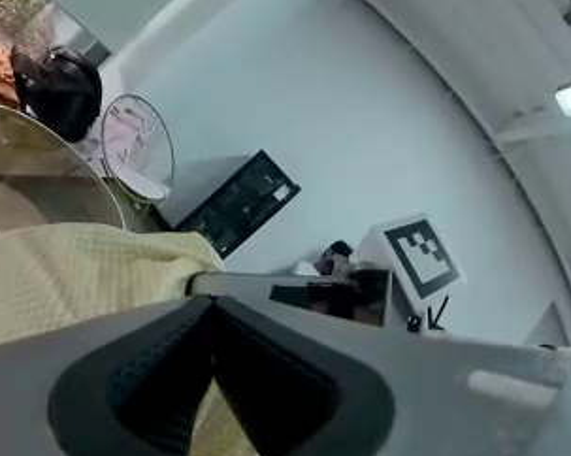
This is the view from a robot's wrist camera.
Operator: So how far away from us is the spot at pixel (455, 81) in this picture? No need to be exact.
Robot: approx. 2.27 m
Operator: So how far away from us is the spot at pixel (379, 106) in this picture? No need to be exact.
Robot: approx. 2.24 m
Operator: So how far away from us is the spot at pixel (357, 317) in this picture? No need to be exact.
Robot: approx. 0.20 m
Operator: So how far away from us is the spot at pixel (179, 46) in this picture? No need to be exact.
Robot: approx. 1.07 m
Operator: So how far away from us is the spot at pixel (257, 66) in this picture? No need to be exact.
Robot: approx. 2.04 m
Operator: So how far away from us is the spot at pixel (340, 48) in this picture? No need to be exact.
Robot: approx. 2.12 m
